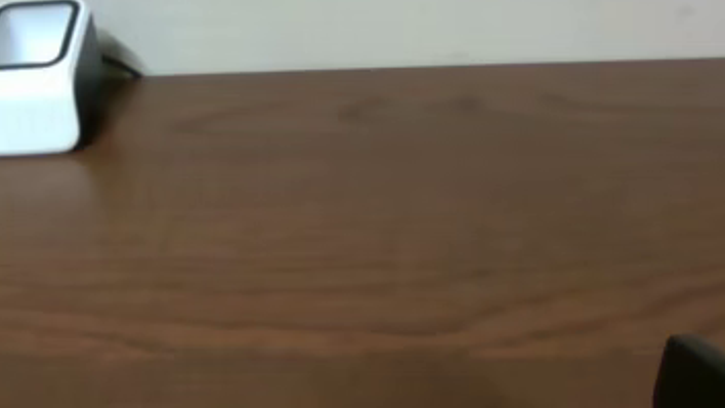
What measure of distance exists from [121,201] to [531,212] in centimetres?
26.5

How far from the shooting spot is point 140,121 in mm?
527

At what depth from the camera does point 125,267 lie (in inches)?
14.86

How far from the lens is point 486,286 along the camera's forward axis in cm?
36.5

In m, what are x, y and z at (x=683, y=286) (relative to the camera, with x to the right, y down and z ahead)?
(0.167, 0.042, 0.366)

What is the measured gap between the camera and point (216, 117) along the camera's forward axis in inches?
20.98

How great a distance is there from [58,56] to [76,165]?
0.083 meters

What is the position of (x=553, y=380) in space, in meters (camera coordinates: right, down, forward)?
(0.085, 0.079, 0.313)

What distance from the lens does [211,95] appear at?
56.6 cm

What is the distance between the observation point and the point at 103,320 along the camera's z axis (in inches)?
13.48

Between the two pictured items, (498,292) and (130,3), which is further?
(130,3)

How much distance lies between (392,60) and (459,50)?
0.061 metres

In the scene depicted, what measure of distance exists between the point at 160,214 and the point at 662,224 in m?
0.308

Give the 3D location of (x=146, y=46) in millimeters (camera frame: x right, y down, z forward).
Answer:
(-198, -144, 588)

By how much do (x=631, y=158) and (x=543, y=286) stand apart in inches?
6.33

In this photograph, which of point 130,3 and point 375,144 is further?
point 130,3

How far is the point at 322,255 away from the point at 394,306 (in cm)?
5.7

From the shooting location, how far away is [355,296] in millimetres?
358

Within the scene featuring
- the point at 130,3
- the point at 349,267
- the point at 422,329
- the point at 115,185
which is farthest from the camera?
the point at 130,3

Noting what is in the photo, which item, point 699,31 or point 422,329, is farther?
point 699,31

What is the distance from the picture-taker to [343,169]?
1.524ft

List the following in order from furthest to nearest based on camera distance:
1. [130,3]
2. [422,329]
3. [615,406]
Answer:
[130,3] > [422,329] > [615,406]

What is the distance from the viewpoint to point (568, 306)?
1.160 feet
